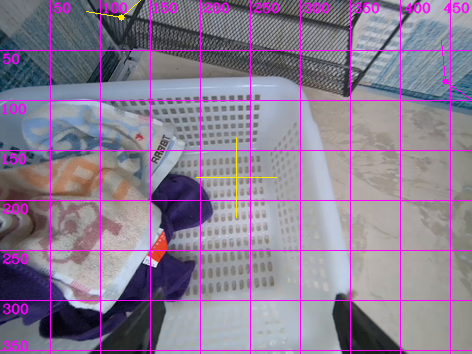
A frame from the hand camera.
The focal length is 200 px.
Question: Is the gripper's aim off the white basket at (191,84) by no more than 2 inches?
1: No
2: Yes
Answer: 1

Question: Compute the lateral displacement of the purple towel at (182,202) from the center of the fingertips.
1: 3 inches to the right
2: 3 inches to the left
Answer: 2

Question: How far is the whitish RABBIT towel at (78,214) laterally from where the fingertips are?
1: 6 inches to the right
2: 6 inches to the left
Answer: 2

